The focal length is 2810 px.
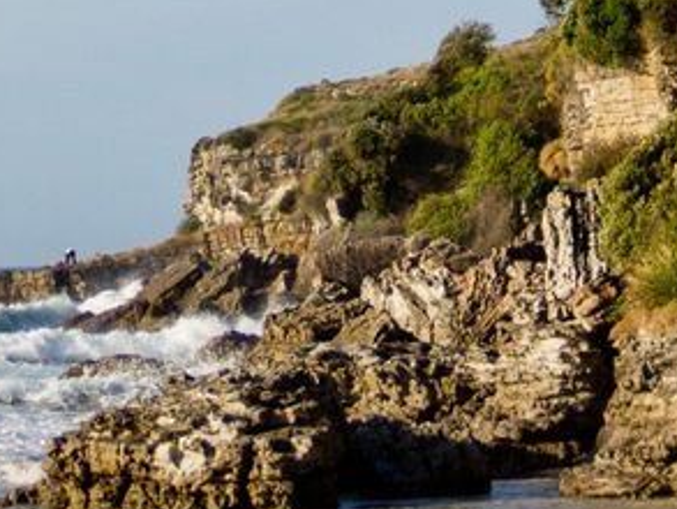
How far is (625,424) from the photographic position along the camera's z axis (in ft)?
59.5

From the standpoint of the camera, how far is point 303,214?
57.0m

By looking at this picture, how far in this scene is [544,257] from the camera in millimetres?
24576

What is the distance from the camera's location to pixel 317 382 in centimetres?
1876

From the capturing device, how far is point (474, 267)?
27.8 meters

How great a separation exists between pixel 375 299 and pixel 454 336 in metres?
4.51

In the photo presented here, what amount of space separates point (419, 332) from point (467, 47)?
3338cm

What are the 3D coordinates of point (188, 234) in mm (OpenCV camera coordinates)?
(-3635, -474, 67982)

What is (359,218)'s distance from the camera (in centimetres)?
5479

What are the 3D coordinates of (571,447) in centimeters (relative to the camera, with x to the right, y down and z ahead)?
(169, 140, 2038)

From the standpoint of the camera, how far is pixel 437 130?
2159 inches

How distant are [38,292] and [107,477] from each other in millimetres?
48937

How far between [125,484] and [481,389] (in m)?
4.00

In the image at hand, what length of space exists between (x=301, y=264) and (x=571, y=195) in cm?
2954

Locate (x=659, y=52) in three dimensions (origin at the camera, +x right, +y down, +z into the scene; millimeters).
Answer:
(3972, -2500, 34798)

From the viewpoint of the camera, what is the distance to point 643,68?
116 ft

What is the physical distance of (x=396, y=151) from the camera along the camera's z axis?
180 ft

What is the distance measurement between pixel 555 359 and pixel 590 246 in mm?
2912
